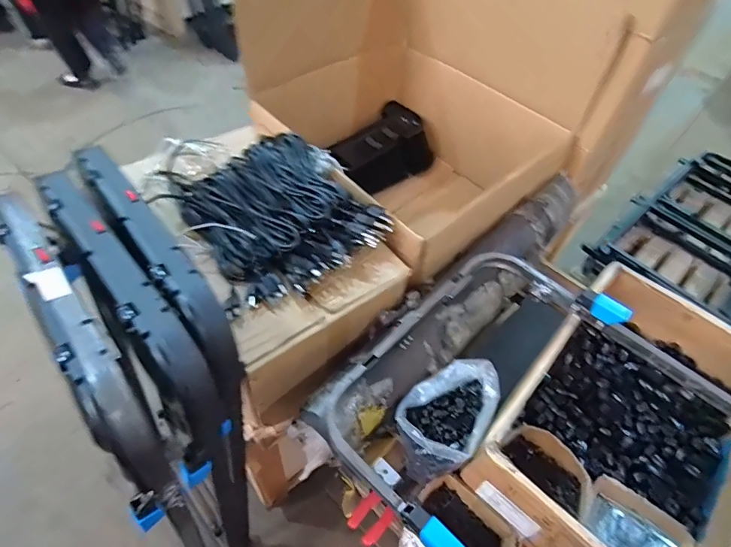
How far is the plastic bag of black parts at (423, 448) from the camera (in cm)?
77.0
